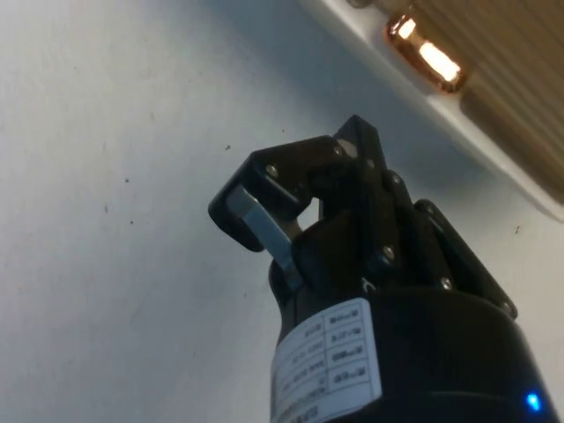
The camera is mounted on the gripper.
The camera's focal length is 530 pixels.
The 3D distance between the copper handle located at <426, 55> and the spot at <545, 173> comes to ninety-two millimetres.
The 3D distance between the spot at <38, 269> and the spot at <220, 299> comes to one hundred twenty-eight millimetres.
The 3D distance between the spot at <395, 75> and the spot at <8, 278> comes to two hundred ninety-three millimetres.
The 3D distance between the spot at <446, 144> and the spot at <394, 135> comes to forty millimetres.
